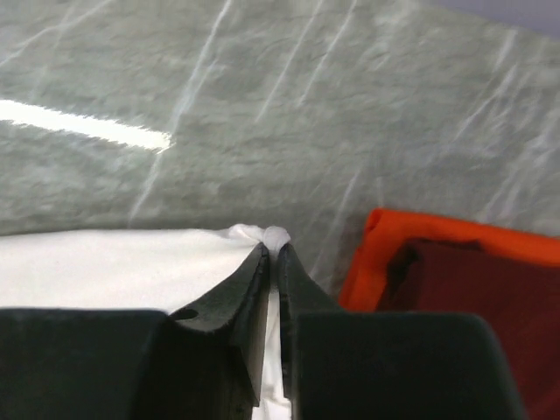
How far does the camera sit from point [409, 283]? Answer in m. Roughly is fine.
0.17
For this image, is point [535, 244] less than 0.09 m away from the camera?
No.
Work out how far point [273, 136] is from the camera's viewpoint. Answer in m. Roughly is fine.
0.21
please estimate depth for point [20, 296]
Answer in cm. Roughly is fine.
20
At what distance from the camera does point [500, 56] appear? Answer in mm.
211
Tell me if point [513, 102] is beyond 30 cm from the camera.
No.
